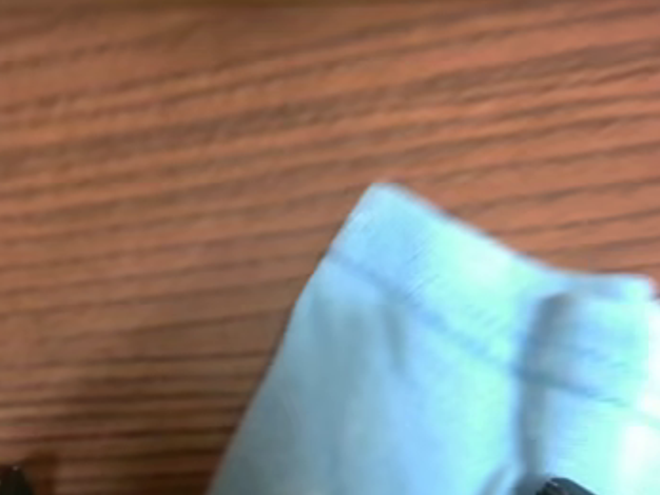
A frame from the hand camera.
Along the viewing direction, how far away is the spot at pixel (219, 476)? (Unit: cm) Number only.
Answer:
10.4
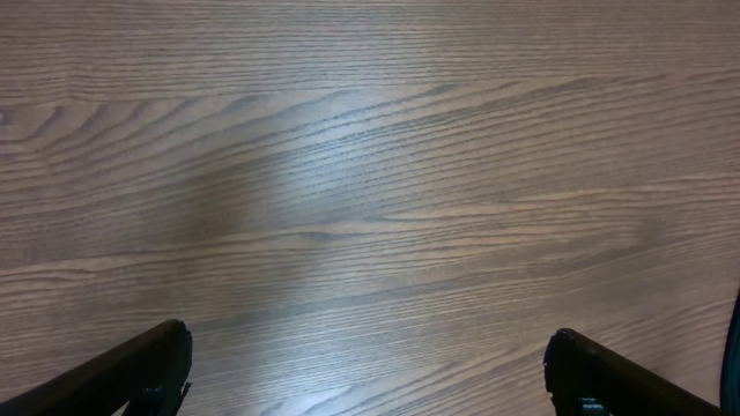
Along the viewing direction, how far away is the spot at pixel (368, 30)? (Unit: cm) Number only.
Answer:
34.0
